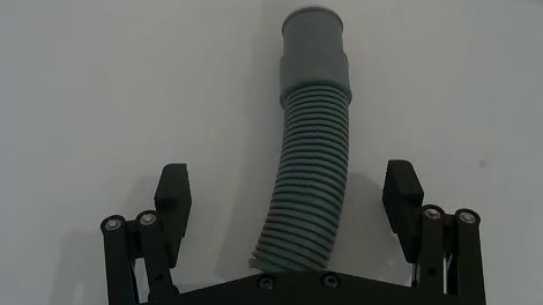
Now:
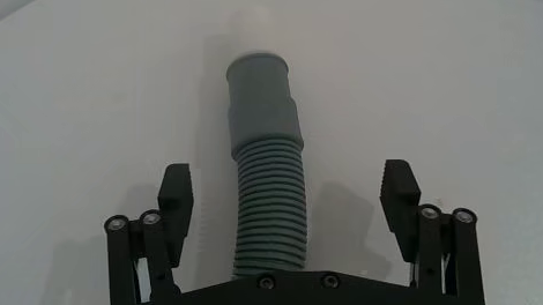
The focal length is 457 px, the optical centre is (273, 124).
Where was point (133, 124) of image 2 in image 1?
[193, 66]
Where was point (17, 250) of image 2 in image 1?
[78, 157]
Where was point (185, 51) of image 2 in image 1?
[248, 10]
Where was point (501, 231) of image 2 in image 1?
[536, 212]
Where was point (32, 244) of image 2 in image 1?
[91, 155]
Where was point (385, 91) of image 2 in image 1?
[434, 69]
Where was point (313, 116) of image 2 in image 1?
[361, 81]
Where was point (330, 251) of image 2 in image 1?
[363, 203]
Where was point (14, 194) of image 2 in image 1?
[81, 111]
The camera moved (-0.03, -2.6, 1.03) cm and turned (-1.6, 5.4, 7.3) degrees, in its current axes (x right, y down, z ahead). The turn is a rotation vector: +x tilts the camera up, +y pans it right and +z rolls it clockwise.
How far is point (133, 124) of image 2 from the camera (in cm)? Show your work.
Same point in image 1: (193, 66)
Lens distortion: small
Without the rotation = (193, 66) rotated by (1.6, -5.4, -7.3) degrees = (140, 65)
Shift in y = 65 - 124 = -59 px
Pixels from centre = 65 - 124 = -59 px
Depth = (focal length × move down - pixels from centre × move ahead) / shift = (457 × (-2.6) - (-59) × 1.03) / (-59) = (-1188.2 - (-60.77)) / (-59) = -1127.43 / (-59) = 19.1 cm
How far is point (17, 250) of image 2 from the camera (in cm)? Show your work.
Same point in image 1: (78, 157)
Lens distortion: small
Without the rotation = (78, 157) rotated by (1.6, -5.4, -7.3) degrees = (31, 174)
Shift in y = 174 - 250 = -76 px
Pixels from centre = 174 - 124 = 50 px
Depth = (focal length × move down - pixels from centre × move ahead) / shift = (457 × (-2.6) - 50 × 1.03) / (-76) = (-1188.2 - 51.5) / (-76) = -1239.7 / (-76) = 16.3 cm
